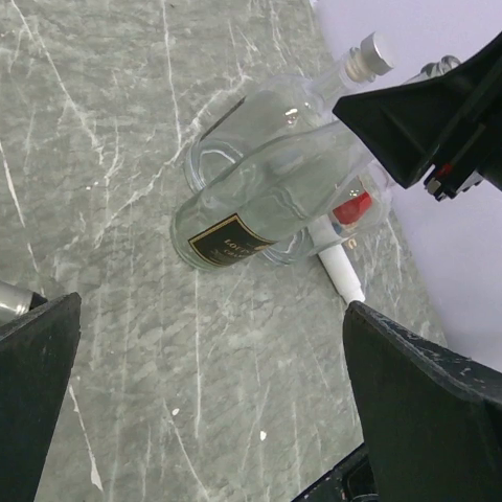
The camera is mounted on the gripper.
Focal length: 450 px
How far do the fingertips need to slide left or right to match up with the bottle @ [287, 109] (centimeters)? 5.7 centimeters to the right.
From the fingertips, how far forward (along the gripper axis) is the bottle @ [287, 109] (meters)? 0.289 meters.
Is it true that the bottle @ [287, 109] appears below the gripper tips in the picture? No.
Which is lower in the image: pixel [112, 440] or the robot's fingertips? Pixel [112, 440].
